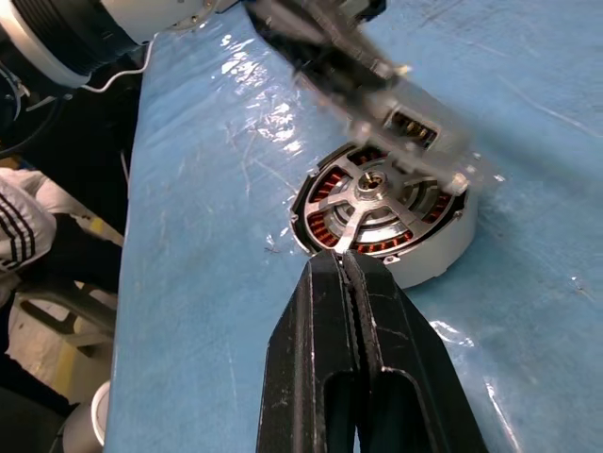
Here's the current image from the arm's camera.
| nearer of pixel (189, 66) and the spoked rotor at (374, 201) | spoked rotor at (374, 201) |
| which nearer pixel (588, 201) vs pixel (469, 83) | pixel (588, 201) |
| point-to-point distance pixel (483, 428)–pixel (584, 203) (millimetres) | 107 |
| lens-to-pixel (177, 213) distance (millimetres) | 312 |
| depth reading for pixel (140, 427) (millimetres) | 191 |
